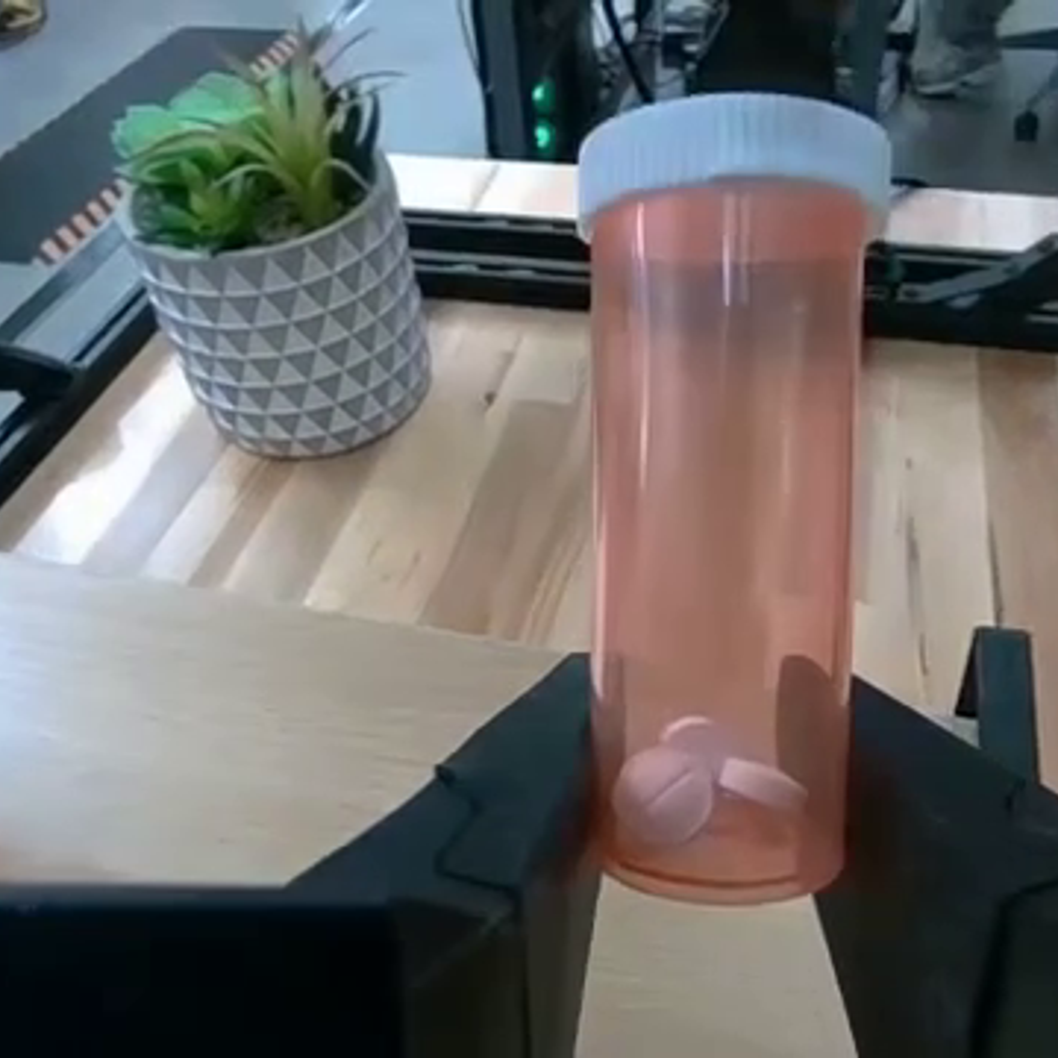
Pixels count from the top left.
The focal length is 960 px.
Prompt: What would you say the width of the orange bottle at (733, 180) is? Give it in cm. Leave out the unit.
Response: 2.3

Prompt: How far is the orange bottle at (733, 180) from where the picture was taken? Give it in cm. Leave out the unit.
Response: 7.9

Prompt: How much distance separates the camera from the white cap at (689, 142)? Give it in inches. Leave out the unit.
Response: 3.1

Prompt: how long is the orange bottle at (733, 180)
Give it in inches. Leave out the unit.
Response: 2.7

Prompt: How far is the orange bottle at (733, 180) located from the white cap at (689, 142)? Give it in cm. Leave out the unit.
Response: 0.5

